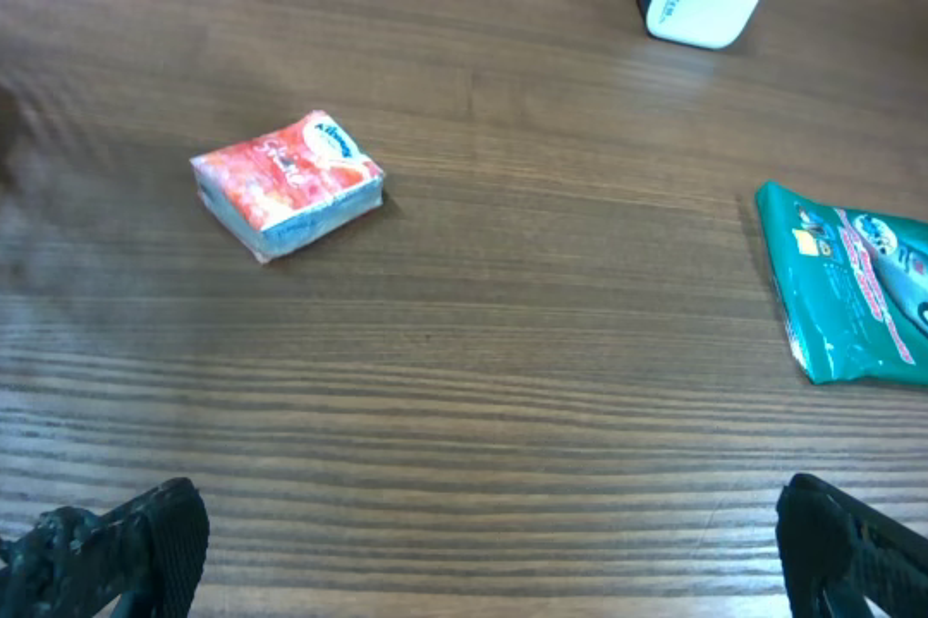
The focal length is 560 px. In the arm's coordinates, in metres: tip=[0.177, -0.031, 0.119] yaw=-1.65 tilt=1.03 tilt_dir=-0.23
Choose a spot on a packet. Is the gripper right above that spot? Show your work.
Packet: at (911, 294)
Going straight down, the gripper lands at: (401, 584)
Error right in the image ≈ 0.303 m
Error up in the image ≈ 0.175 m
Image right, in the arm's axes = (cos(yaw), sin(yaw)) = (cos(-1.65), sin(-1.65)) = (-0.079, -0.997)
Image up, in the arm's axes = (-sin(yaw), cos(yaw)) = (0.997, -0.079)
Move = error right × image right + error up × image up = 0.303 × (-0.079, -0.997) + 0.175 × (0.997, -0.079) = (0.151, -0.316) m
Goal = tip + move = (0.177, -0.031) + (0.151, -0.316) = (0.328, -0.347) m
Distance to move = √(0.151² + (-0.316)²) = 0.350 m
Lined up (within 0.02 m)? 0.350 ≥ 0.02, so no
